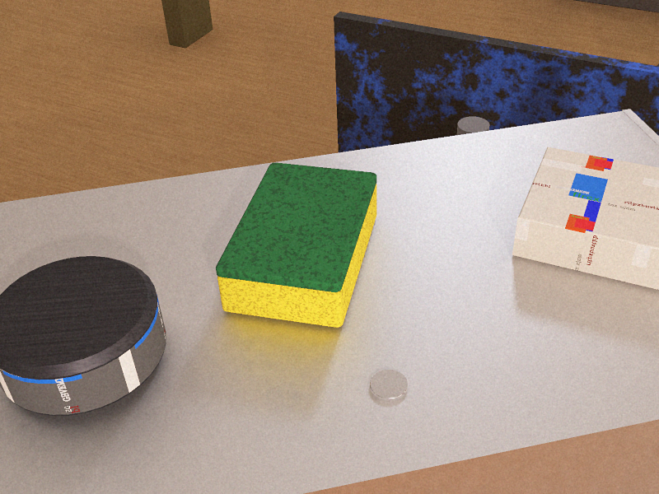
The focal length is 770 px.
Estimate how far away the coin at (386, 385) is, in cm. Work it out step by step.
Actual span ≈ 1.8 cm
Edges: (370, 385), (407, 385)
Span in the image = 407 − 370 = 37 px
Distance from the camera = focal length × actual span ÷ span in the image = 770 × 1.8 ÷ 37 = 37.5 cm
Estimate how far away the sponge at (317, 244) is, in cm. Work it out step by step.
Actual span ≈ 7.5 cm
Edges: (234, 232), (365, 251)
Span in the image = √((365 − 234)² + (251 − 232)²) = 132 px
Distance from the camera = focal length × actual span ÷ span in the image = 770 × 7.5 ÷ 132 = 43.8 cm
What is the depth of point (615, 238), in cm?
41.6
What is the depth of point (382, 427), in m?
0.360
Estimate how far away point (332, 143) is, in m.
2.595
